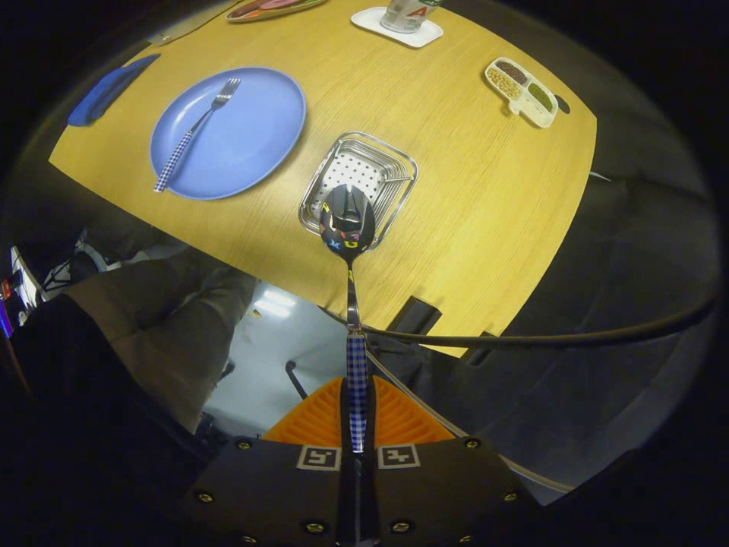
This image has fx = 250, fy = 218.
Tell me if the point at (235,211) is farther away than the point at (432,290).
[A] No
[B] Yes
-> [A] No
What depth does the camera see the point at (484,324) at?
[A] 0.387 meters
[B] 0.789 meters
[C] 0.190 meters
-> [A] 0.387 meters
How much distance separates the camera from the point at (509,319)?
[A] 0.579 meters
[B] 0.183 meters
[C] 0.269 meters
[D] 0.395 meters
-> [D] 0.395 meters
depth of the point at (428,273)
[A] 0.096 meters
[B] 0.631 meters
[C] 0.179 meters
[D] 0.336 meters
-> [D] 0.336 meters
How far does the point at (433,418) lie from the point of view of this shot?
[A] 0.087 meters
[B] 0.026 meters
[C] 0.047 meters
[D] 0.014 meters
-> [A] 0.087 meters
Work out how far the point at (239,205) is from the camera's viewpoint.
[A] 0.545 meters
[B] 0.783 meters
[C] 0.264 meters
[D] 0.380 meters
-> [C] 0.264 meters
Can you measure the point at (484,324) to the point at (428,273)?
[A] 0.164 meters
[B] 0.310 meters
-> [A] 0.164 meters
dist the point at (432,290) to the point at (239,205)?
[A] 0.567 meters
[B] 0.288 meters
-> [B] 0.288 meters
